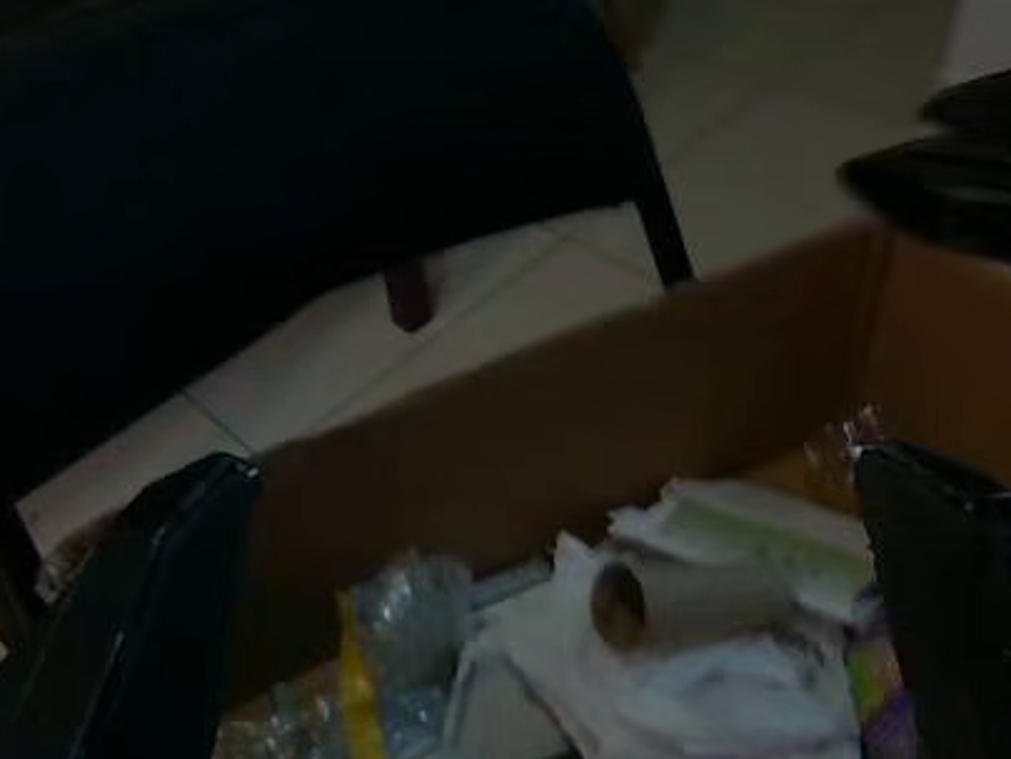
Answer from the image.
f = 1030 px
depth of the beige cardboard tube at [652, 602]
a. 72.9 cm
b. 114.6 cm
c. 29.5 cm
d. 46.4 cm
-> d
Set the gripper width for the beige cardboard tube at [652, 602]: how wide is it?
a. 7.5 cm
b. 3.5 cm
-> b
